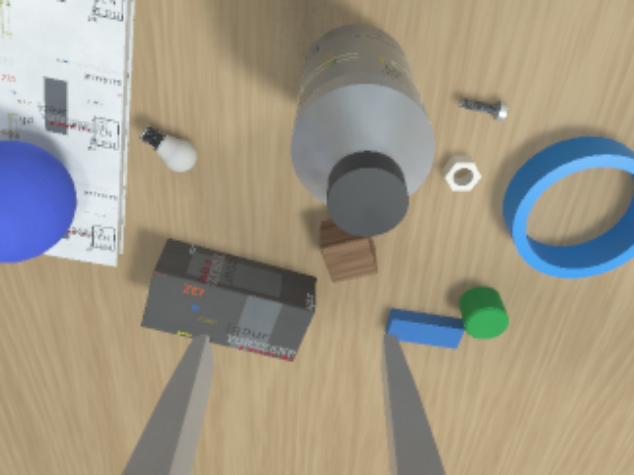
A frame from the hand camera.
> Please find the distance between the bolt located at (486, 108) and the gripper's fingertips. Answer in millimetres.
222mm.
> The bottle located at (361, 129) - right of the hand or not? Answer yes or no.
Yes.
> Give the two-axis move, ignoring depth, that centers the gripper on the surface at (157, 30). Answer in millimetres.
Left 87mm, up 21mm.
